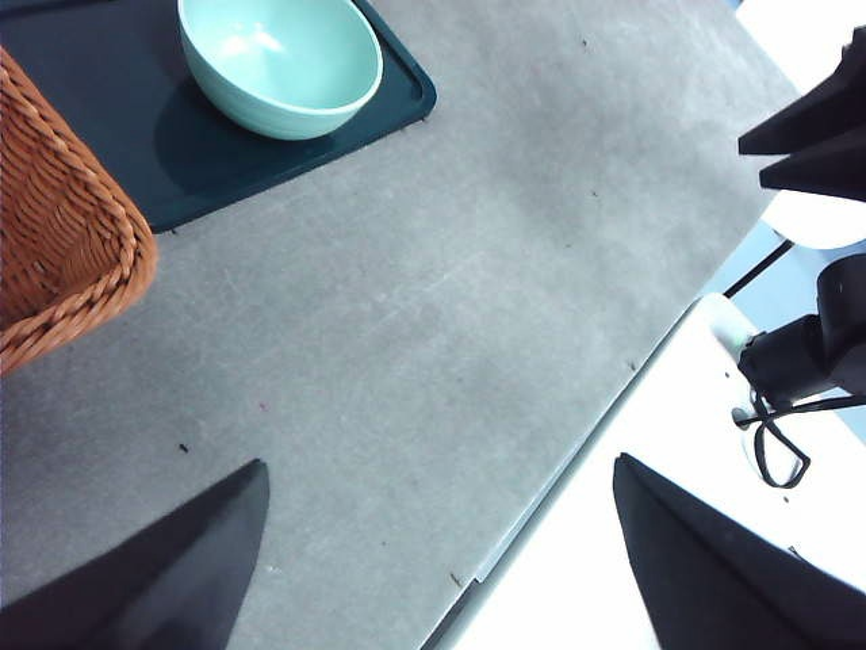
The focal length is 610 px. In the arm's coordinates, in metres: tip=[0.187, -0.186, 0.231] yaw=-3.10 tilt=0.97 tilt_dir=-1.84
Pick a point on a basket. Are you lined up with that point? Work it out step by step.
Basket: at (76, 243)
Going straight down, the gripper lands at: (263, 604)
Offset right in the image ~ -0.112 m
Offset up in the image ~ 0.139 m
Image right, in the arm's axes = (cos(yaw), sin(yaw)) = (cos(-3.10), sin(-3.10)) = (-0.999, -0.042)
Image up, in the arm's axes = (-sin(yaw), cos(yaw)) = (0.042, -0.999)
Move = offset right * image right + offset up * image up = -0.112 * (-0.999, -0.042) + 0.139 * (0.042, -0.999) = (0.118, -0.134) m
Goal = tip + move = (0.187, -0.186) + (0.118, -0.134) = (0.305, -0.320) m
Length of the move = sqrt(0.118**2 + (-0.134)**2) = 0.179 m
Lined up (within 0.02 m)? 0.179 >= 0.02, so no
